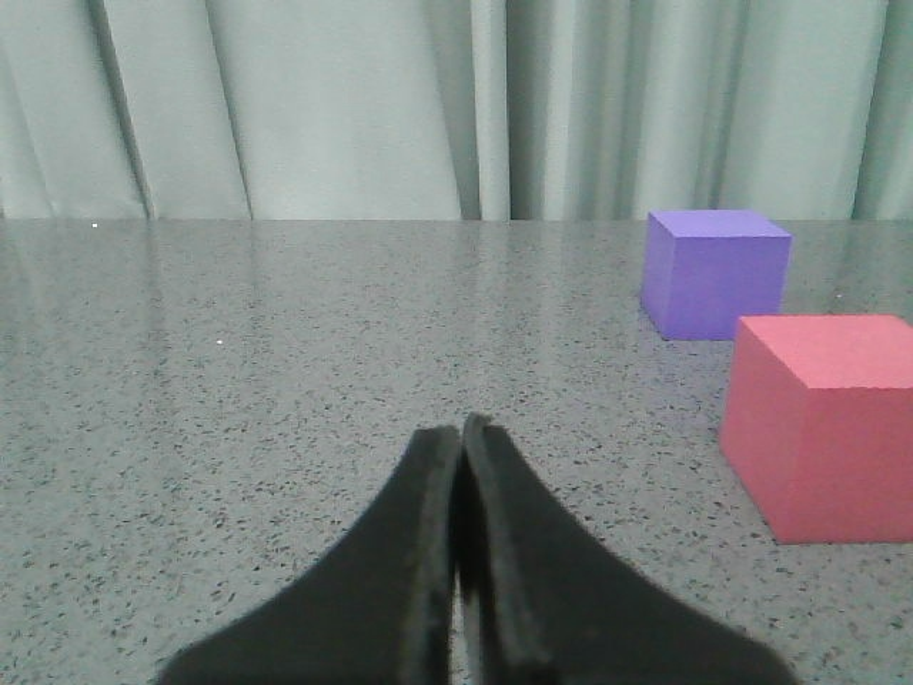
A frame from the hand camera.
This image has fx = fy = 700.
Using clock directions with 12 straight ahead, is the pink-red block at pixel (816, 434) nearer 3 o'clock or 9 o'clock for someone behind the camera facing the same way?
3 o'clock
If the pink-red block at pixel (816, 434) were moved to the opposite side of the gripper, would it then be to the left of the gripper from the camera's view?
yes
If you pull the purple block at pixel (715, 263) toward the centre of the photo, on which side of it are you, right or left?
left
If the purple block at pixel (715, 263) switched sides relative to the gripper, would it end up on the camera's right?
no
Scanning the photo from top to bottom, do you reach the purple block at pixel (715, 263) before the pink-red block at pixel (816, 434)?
yes
